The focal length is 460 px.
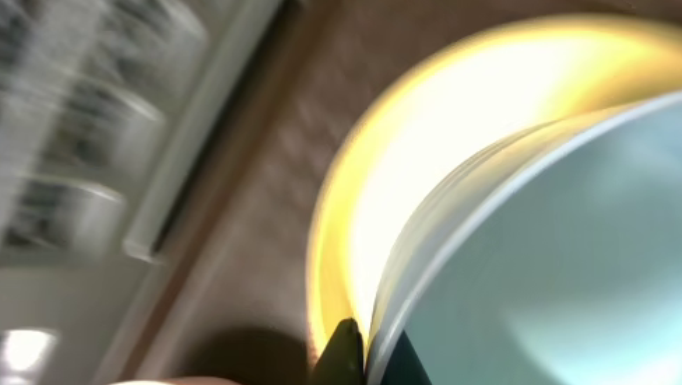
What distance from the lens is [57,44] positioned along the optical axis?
0.500 ft

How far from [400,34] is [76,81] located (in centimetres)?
13.4

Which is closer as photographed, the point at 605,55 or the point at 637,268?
the point at 637,268

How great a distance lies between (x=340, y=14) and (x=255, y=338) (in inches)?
6.48

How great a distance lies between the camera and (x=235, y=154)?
0.23m

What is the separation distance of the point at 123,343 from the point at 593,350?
0.745 ft

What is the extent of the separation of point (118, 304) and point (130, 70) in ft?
0.40

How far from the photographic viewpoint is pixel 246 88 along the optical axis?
0.732 feet

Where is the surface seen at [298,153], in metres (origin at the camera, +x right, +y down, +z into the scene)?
(-0.021, -0.019, 0.226)

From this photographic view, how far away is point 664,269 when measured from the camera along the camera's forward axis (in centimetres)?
12.2

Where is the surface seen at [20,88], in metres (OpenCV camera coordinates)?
(-0.110, -0.036, 0.160)

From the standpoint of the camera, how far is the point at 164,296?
24.4 centimetres

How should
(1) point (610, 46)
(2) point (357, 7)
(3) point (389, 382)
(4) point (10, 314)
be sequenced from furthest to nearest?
(2) point (357, 7)
(4) point (10, 314)
(1) point (610, 46)
(3) point (389, 382)

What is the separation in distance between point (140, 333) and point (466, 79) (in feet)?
0.69

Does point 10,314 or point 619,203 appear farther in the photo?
point 10,314

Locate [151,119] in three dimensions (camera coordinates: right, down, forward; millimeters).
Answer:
(-79, -30, 193)

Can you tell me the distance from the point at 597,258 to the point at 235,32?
0.17 meters

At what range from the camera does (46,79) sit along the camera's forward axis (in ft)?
0.51

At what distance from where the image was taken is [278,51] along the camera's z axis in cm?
22.4

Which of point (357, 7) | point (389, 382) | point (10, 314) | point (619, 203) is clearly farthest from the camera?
point (357, 7)

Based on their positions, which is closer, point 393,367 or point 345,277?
point 393,367

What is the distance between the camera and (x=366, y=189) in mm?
199

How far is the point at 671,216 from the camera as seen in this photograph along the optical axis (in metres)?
0.12
